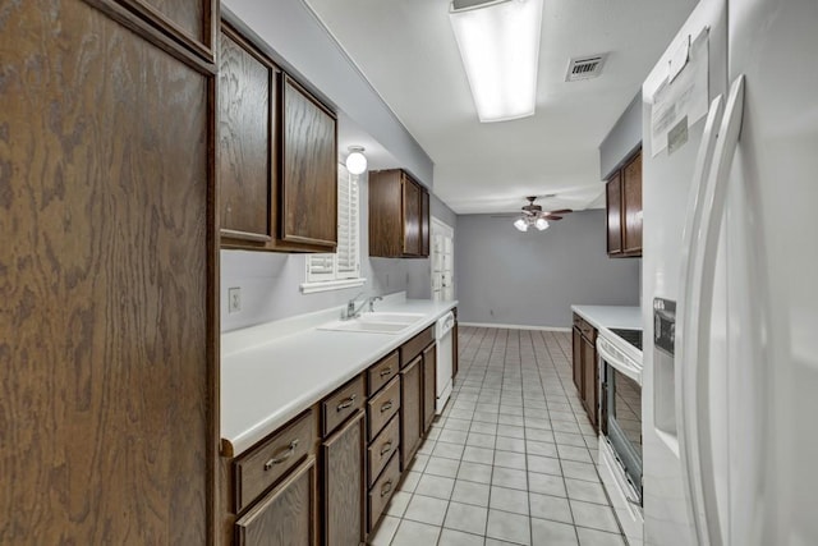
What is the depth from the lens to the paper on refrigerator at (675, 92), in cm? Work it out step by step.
Edges: (707, 28), (652, 157)
Physical size across the line of sight ≈ 29.4 cm
Apparent size = sqrt((707 - 652)^2 + (157 - 28)^2) = 140 px
Focal length ≈ 370 px
Depth = focal length * physical size / apparent size = 370 * 29.4 / 140 = 77.7 cm
